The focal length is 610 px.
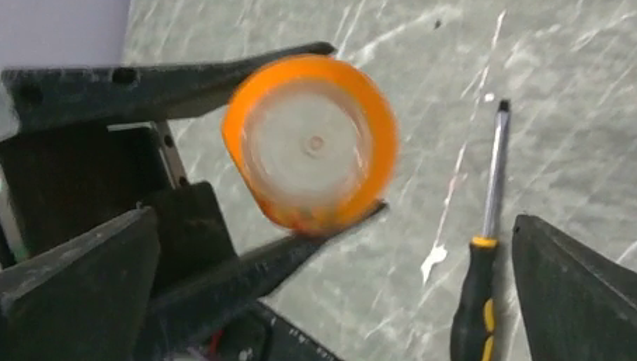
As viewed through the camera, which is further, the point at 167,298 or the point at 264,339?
the point at 264,339

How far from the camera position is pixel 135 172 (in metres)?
0.249

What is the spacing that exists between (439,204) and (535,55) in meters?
0.132

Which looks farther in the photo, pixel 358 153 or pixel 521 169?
pixel 521 169

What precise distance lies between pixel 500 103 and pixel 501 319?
0.509 feet

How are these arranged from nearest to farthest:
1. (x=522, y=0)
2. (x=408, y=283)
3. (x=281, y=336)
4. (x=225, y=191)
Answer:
1. (x=522, y=0)
2. (x=408, y=283)
3. (x=281, y=336)
4. (x=225, y=191)

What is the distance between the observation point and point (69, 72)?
213mm

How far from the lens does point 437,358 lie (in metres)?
0.474

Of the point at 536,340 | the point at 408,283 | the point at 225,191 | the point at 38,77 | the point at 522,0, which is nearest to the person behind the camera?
the point at 536,340

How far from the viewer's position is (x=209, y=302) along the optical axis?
0.221m

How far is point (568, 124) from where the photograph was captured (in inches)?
15.56

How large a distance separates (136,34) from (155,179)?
55.2 centimetres

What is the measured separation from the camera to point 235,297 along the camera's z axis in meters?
0.231

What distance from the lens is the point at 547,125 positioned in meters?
0.406

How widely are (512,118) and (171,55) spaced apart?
42.9cm

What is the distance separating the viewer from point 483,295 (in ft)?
1.392

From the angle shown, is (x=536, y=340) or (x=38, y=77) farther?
(x=38, y=77)

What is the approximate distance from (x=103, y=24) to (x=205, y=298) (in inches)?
25.37

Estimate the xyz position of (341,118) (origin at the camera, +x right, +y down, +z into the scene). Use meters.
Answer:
(0.007, -0.018, 0.180)

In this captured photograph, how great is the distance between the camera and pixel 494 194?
0.429 metres

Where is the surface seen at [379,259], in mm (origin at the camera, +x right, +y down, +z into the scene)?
(52, 65, 509)

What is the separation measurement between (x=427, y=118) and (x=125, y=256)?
0.367 m

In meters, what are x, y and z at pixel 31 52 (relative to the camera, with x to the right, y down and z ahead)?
(-0.336, -0.151, 0.728)
